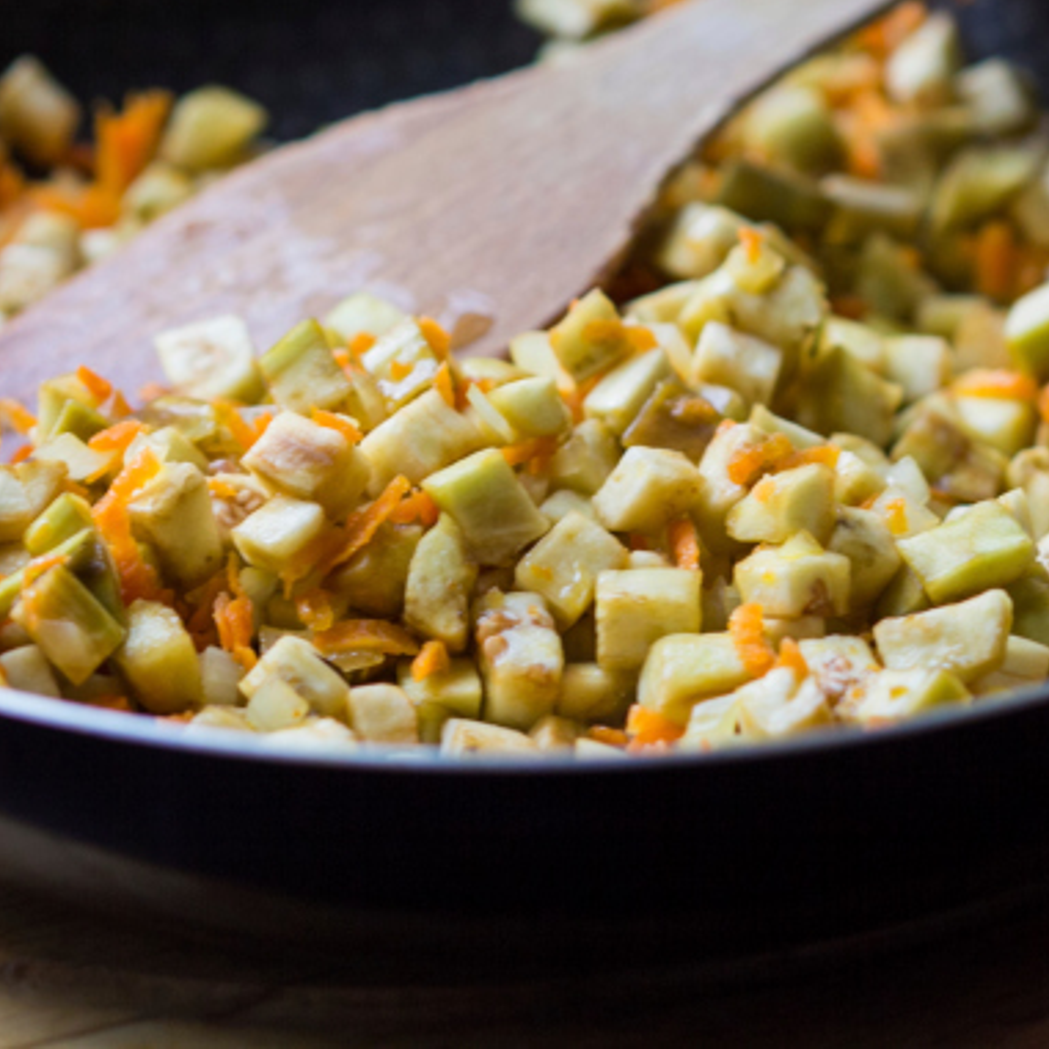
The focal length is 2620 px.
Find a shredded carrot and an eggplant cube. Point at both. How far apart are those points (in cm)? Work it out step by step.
Shredded carrot: pixel (125, 535), depth ≈ 35.5 cm
Eggplant cube: pixel (948, 637), depth ≈ 34.1 cm
Gap across the image ≈ 11.0 cm
Depth gap = 35.5 − 34.1 = 1.4 cm
Straight-line distance = √(gap across the image² + depth gap²) = √(11.0² + 1.4²) = 11.1 cm
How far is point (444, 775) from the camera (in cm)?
28.5
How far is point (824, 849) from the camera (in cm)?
29.6
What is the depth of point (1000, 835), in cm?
30.3
